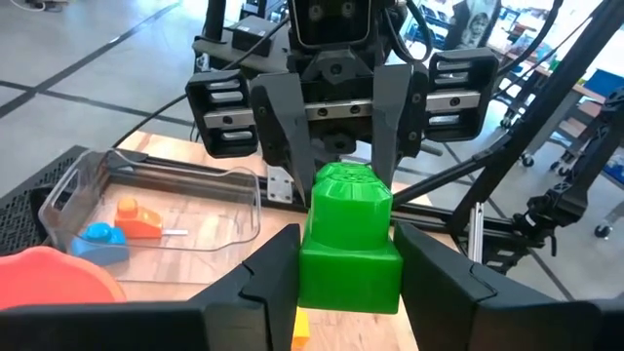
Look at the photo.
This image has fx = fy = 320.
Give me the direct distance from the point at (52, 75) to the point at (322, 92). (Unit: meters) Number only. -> 3.00
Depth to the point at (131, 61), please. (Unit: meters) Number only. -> 2.90
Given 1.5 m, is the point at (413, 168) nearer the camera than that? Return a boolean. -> False
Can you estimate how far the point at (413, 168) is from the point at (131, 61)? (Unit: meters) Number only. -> 2.81
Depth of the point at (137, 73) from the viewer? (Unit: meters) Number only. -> 2.75
